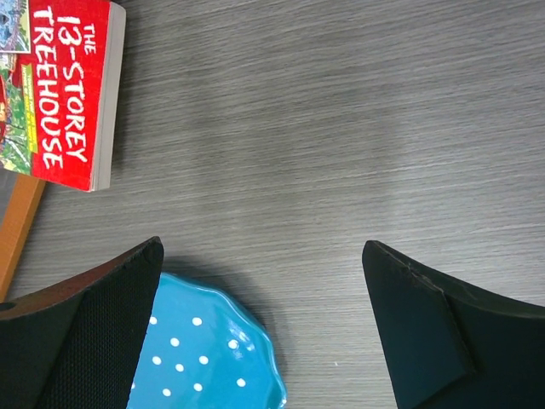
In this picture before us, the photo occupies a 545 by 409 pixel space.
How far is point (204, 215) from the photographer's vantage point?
0.277 metres

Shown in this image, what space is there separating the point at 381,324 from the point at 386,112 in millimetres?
161

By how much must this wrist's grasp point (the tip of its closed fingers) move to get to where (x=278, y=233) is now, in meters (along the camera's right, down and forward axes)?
(0.008, 0.004, 0.119)

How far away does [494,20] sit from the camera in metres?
0.215

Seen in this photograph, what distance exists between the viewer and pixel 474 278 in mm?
246

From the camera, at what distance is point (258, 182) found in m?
0.263

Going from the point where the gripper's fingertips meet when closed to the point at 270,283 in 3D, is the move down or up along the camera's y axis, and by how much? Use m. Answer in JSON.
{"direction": "down", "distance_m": 0.046}

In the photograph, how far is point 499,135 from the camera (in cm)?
22.6

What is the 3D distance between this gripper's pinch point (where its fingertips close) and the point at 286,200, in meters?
0.115

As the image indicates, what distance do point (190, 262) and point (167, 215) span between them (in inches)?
1.78

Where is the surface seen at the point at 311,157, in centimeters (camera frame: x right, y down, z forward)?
(2.8, -3.7, 25.2)

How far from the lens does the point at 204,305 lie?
0.279 meters

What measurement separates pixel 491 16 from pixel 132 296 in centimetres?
26.5

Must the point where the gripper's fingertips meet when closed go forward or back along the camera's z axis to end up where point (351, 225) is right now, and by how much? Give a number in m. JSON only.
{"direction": "forward", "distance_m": 0.107}

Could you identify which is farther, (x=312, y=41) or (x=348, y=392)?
(x=348, y=392)

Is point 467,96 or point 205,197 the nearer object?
point 467,96

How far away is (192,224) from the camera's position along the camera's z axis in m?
0.280

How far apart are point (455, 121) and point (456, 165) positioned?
0.031 meters

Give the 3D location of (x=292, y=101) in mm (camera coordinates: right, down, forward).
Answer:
(14, -77, 247)

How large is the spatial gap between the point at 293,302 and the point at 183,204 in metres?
0.123

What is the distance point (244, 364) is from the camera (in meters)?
0.286

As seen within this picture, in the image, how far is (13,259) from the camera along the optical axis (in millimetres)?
294

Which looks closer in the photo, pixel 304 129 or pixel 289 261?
pixel 304 129

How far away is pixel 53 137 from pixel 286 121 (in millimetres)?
170

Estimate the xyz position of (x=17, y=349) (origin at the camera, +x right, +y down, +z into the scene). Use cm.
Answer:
(-4.8, 2.7, 6.2)
